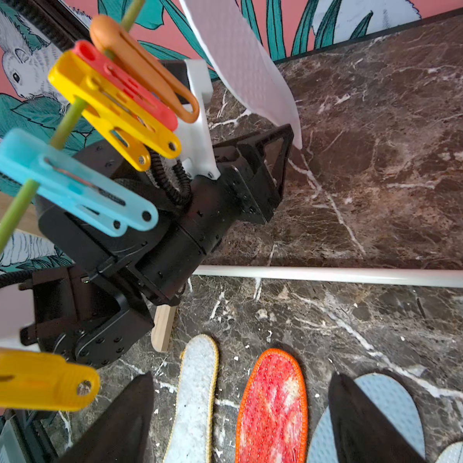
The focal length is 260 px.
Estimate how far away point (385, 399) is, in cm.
22.2
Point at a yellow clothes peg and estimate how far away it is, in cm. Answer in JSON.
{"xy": [129, 127], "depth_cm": 11.8}
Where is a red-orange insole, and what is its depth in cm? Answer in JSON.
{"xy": [273, 410], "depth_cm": 26.6}
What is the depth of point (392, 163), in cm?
28.6
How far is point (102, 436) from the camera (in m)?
0.07
